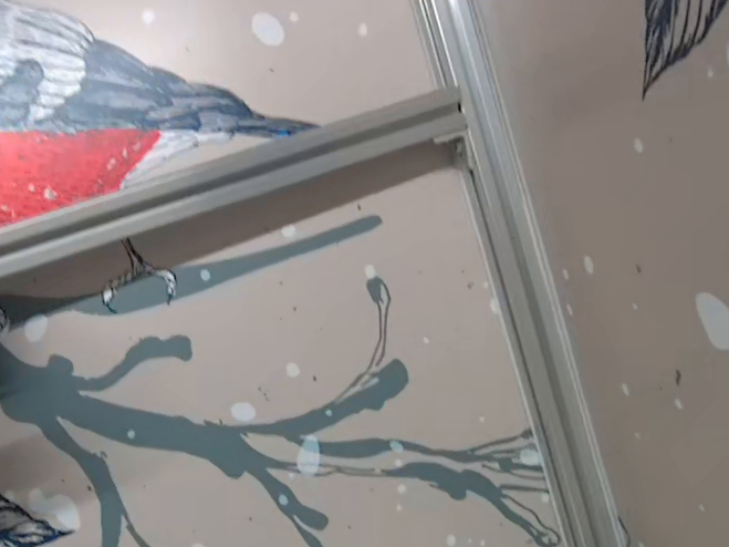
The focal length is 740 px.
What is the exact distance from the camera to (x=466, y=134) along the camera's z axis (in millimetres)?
619

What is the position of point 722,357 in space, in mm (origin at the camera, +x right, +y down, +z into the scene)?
(199, 46, 423)

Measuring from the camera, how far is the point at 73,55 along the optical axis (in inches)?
23.46

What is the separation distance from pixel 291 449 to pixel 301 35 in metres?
0.312

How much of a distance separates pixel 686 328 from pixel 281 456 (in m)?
0.321

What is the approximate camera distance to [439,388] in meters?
0.634

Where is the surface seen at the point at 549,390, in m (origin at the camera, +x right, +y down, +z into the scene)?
(0.153, 0.095, 0.624)

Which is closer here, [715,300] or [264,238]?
[715,300]

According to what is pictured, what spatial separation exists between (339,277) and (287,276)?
0.141 ft

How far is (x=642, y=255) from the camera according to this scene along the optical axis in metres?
0.474

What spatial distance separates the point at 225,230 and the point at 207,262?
0.092 feet

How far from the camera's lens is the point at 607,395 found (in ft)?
1.875

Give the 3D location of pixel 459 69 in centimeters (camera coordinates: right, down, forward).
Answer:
(7.3, -14.3, 61.7)

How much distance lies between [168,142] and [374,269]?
0.189 meters

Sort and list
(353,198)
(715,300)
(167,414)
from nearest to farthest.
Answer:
(715,300), (167,414), (353,198)

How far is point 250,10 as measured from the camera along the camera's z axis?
0.626m

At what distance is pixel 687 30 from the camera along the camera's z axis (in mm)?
382

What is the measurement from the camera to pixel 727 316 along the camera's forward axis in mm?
410

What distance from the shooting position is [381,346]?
24.67 inches

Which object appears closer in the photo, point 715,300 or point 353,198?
point 715,300

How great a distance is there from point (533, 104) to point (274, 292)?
0.774ft

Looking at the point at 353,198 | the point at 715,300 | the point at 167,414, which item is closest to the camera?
the point at 715,300
